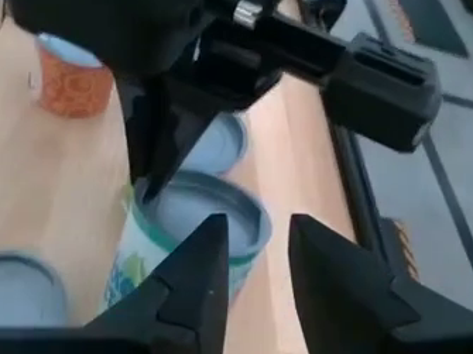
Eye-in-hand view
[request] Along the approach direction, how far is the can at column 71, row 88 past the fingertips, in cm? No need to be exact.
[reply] approximately 23 centimetres
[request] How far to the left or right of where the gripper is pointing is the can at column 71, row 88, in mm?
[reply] left: 114 millimetres
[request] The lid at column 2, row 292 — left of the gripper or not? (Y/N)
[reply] Y
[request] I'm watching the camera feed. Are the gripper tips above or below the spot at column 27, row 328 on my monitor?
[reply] above
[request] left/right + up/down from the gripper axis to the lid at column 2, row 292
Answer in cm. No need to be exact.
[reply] left: 12 centimetres, then down: 9 centimetres
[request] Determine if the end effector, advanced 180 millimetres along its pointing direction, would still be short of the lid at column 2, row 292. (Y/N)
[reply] N
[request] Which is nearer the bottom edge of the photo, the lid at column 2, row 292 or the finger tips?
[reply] the lid at column 2, row 292
